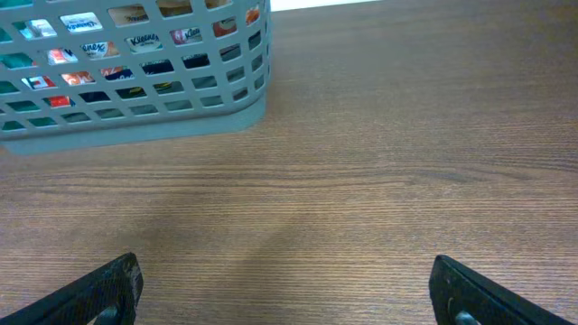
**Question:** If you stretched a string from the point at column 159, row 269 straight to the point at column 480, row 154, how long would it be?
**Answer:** 301 mm

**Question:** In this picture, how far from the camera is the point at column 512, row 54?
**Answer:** 372 mm

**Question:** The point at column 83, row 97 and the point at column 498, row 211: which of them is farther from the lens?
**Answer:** the point at column 83, row 97

